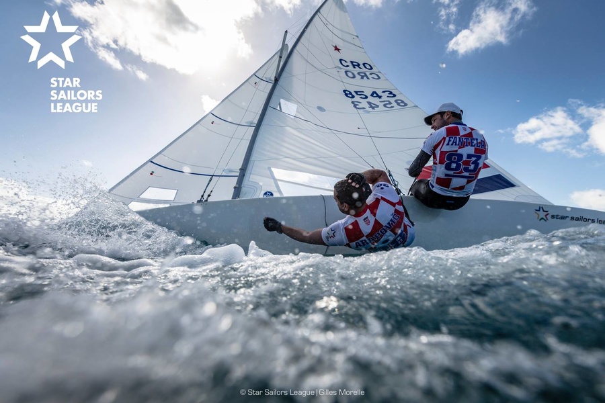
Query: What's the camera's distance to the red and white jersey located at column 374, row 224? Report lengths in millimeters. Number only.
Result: 2184
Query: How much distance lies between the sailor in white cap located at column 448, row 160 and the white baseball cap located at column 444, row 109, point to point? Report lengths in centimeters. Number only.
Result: 50.4
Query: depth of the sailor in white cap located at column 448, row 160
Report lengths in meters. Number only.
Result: 2.509
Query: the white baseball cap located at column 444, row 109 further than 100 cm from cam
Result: yep
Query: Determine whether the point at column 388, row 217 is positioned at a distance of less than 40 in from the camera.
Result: nope
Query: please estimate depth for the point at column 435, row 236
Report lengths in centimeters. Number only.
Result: 272.1
